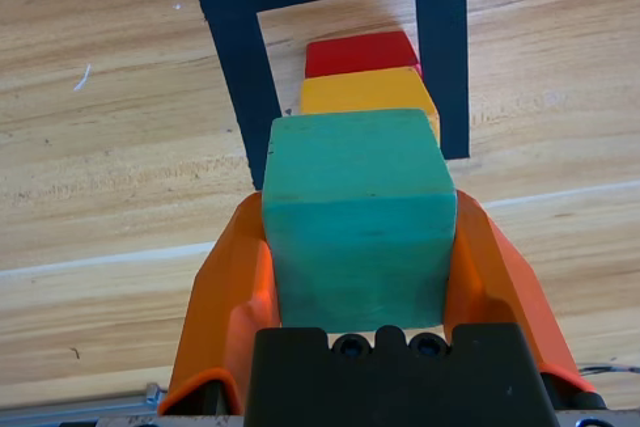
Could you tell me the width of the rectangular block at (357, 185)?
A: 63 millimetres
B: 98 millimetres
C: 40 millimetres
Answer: C
